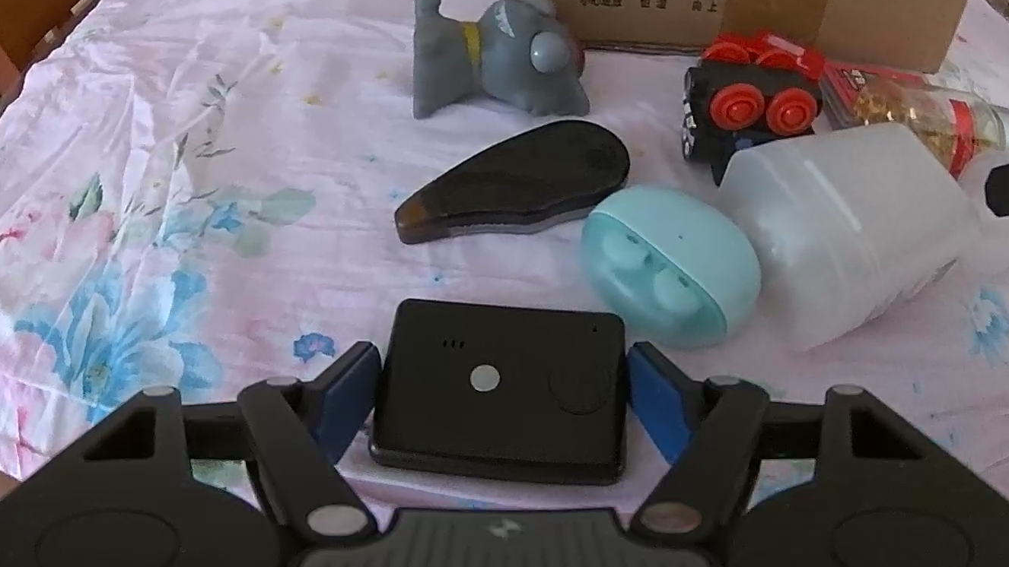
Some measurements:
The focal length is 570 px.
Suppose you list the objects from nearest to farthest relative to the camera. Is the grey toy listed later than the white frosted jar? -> yes
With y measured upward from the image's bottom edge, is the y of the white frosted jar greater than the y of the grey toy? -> no
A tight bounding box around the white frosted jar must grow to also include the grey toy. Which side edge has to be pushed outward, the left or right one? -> left
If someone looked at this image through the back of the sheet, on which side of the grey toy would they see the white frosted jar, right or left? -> left
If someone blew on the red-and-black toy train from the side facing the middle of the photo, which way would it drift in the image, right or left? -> right
